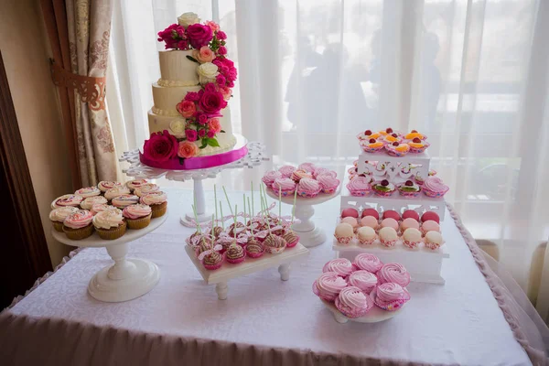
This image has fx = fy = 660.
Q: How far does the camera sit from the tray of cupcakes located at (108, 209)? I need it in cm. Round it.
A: 156 centimetres
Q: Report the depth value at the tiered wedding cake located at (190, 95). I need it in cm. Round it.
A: 172 centimetres
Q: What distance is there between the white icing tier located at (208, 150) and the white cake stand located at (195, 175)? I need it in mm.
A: 105 millimetres
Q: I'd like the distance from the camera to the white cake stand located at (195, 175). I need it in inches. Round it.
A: 67 inches
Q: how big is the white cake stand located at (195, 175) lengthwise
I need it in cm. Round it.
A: 39 centimetres
